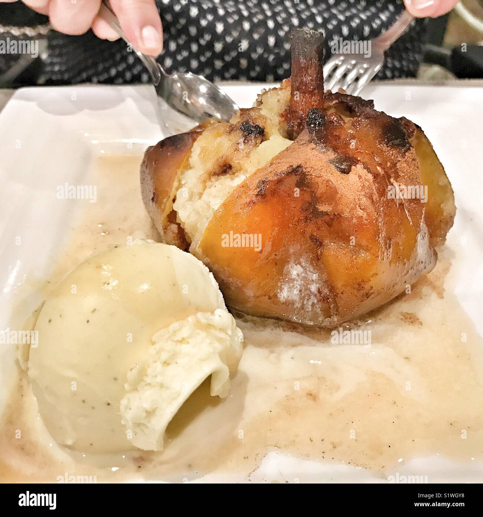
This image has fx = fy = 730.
What does the cinnamon stick near column 305, row 77 measure across (mm)? Digits only. 10
What does the scoop of vanilla ice cream near column 130, row 346 measure across (mm)? Digits only. 60
I'm trying to figure out if the cinnamon stick near column 305, row 77 or the scoop of vanilla ice cream near column 130, row 346 is closer to the camera. Which? scoop of vanilla ice cream
